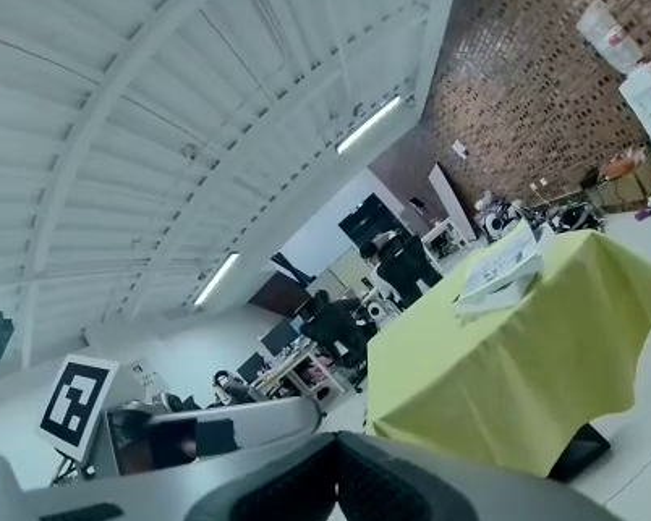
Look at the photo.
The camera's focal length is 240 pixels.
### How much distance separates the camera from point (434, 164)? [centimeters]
Estimated at 502.5cm.

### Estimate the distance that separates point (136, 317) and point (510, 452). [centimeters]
About 448.5cm.

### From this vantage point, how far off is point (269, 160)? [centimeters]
Close to 336.0cm.

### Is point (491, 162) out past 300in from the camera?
no

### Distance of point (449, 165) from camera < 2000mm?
no

